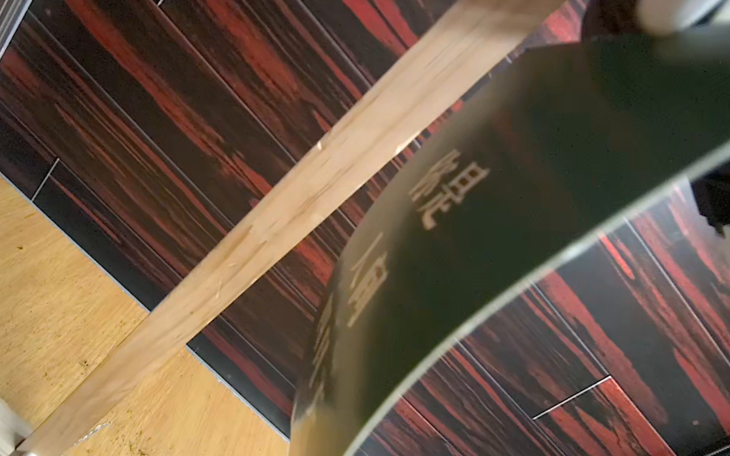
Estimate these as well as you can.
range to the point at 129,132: 44.9cm
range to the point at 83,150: 45.3cm
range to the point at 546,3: 16.3cm
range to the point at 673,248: 52.0cm
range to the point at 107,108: 43.9cm
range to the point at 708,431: 62.0cm
